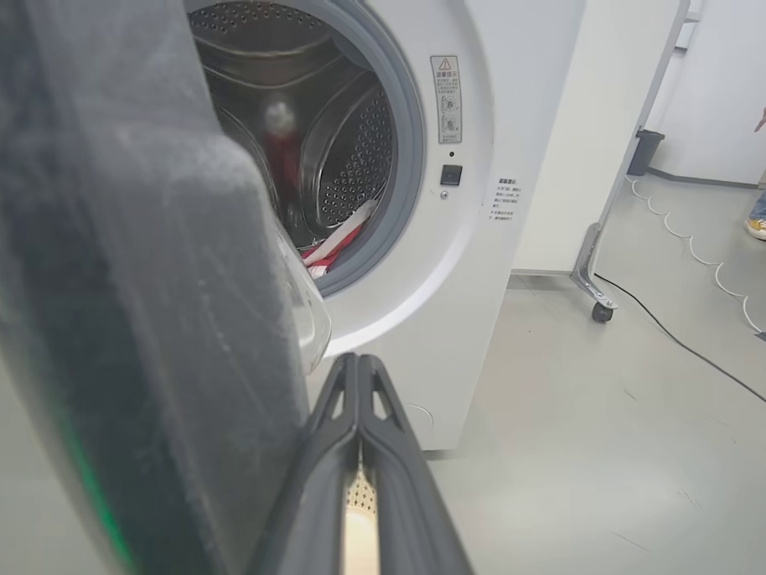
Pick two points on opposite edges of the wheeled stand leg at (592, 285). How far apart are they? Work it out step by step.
Actual size ≈ 22.0 cm
Edges: (584, 240), (599, 322)
Size in the image = √((599 - 584)² + (322 - 240)²) = 83 px
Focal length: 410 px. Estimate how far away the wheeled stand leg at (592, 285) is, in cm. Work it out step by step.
Distance from the camera = focal length · actual size / size in the image = 410 · 22.0 / 83 = 108.7 cm
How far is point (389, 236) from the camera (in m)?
0.433
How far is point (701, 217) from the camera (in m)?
1.904
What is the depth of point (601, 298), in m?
1.037
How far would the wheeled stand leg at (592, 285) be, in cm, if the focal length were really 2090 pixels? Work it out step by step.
Distance from the camera = focal length · actual size / size in the image = 2090 · 22.0 / 83 = 554.0 cm
